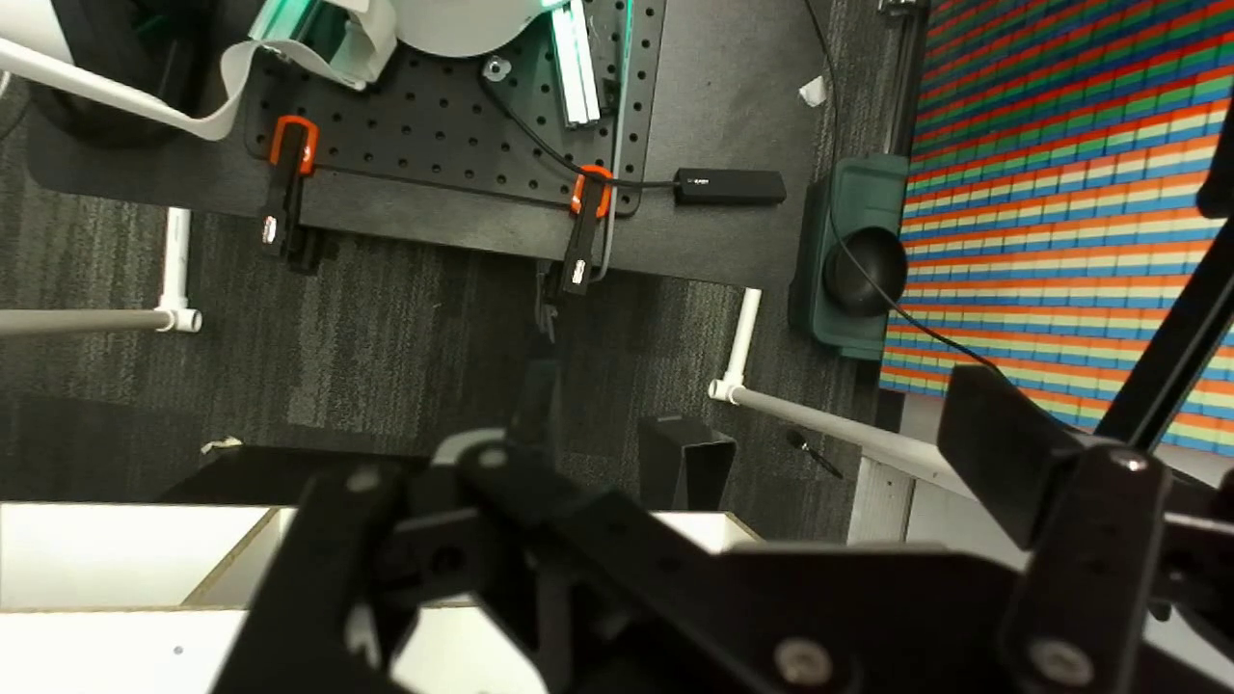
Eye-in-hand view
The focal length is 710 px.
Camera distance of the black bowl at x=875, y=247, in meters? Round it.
Depth: 1.58 meters.
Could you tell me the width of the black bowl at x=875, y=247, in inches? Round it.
I'd say 7 inches.
